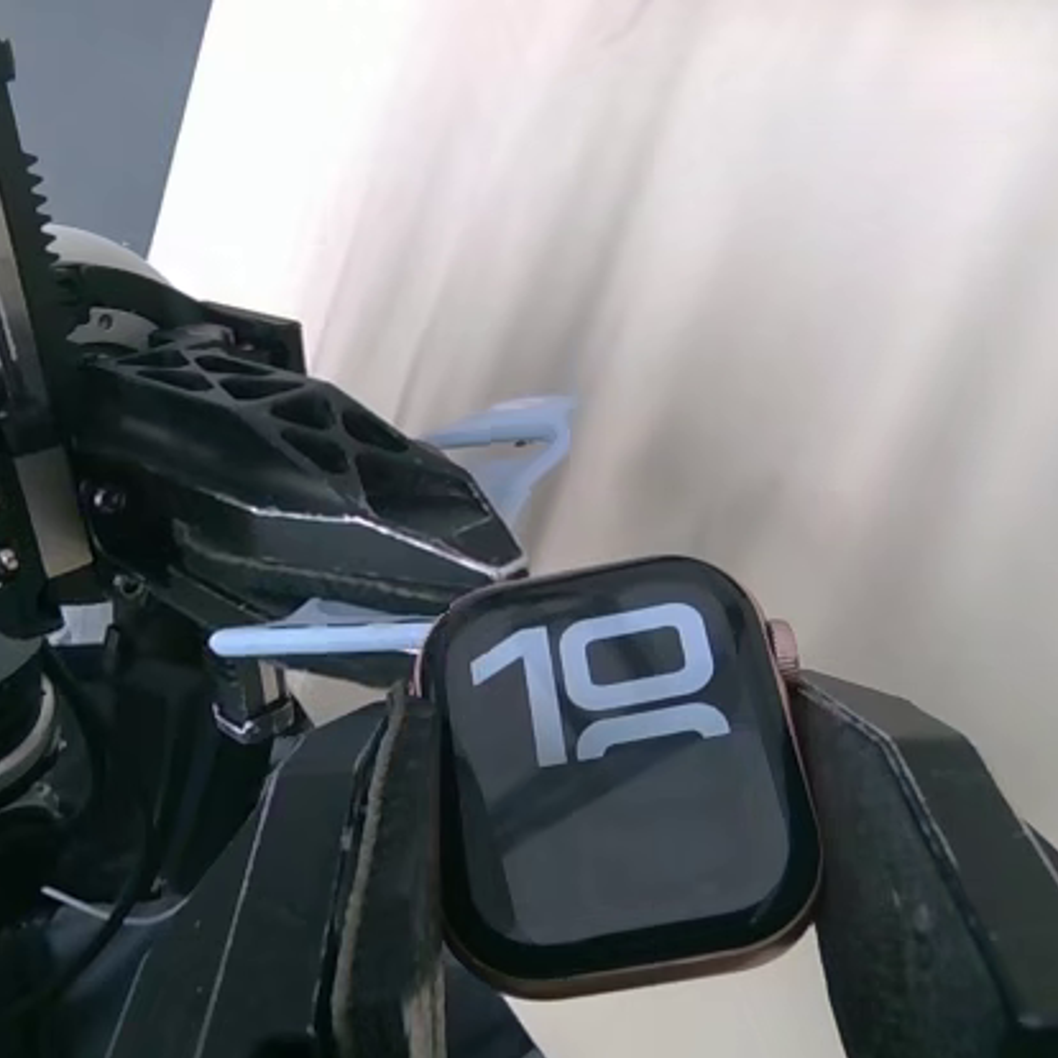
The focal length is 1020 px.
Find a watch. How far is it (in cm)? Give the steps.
Position in the image: (624, 767)
Endpoints: (580, 571), (648, 980)
Size in the image = sqrt((648 - 580)**2 + (980 - 571)**2) = 415 px
Real size ~ 3.8 cm
Depth = focal length * real size / size in the image = 1020 * 3.8 / 415 = 9.3 cm
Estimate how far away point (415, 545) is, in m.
0.112
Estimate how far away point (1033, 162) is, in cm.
15.2
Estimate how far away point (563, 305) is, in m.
0.250
